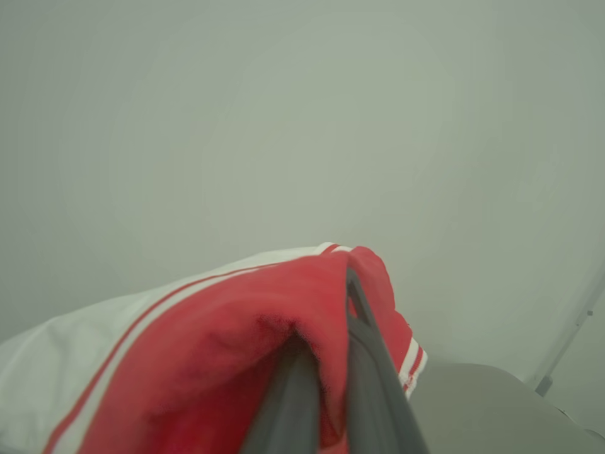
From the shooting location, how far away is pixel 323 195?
0.66 m

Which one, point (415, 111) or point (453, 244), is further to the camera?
point (453, 244)

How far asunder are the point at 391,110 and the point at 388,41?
120mm

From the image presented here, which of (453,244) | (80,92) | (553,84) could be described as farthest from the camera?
(453,244)

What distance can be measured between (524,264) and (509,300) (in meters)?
0.15

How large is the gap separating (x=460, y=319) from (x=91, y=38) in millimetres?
1033

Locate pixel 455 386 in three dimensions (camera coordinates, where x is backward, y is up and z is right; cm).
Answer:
(-59.4, -33.4, 31.9)

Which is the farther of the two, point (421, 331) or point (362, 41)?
point (421, 331)

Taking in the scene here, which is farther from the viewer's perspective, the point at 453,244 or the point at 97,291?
the point at 453,244

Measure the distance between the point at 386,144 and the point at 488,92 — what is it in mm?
213

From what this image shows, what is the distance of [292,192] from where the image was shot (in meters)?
0.65

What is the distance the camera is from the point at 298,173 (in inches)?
25.04

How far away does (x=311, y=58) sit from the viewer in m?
0.57

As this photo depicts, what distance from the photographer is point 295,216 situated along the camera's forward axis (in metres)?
0.67

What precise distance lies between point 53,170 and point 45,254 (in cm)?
15.1

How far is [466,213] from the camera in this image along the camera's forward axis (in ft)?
2.49

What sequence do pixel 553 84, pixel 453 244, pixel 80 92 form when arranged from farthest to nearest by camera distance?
pixel 453 244
pixel 553 84
pixel 80 92

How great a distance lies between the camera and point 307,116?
60.4cm

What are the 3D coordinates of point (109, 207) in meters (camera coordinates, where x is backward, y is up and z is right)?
(-0.572, 0.034, -0.335)

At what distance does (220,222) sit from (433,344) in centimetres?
69.6

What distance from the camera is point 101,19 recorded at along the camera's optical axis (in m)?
0.49

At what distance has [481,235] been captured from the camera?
0.79 metres

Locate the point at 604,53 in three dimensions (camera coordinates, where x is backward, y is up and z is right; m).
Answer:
(-0.568, 0.350, 0.602)
